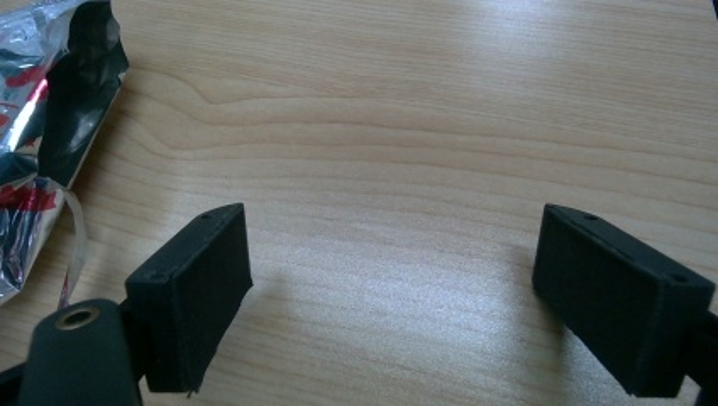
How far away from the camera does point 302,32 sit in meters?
0.169

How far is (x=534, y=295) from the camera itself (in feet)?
0.340

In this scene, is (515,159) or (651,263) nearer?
(651,263)

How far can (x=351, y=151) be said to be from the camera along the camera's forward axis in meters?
0.133

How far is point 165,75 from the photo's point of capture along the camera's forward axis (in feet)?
0.534

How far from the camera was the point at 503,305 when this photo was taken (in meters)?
0.103

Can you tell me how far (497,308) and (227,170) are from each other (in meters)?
0.101

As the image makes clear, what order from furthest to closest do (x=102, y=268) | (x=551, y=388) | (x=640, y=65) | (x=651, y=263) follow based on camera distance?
1. (x=640, y=65)
2. (x=102, y=268)
3. (x=551, y=388)
4. (x=651, y=263)

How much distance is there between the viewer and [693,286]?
5.7cm

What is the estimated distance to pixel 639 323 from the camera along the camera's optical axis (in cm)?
6.2

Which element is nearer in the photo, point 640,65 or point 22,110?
point 22,110

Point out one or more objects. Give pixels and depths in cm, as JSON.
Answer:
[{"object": "bag", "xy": [43, 136], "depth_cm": 10.7}]

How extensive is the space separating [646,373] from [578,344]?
0.121ft

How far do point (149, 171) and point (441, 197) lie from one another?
10.6 centimetres

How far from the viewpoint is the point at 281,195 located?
0.414 ft

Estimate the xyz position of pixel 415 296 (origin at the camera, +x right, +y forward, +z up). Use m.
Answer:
(0.016, 0.106, -0.027)

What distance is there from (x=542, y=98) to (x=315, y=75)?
0.090m

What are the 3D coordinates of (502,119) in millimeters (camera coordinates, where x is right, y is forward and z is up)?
(52, 134, 30)
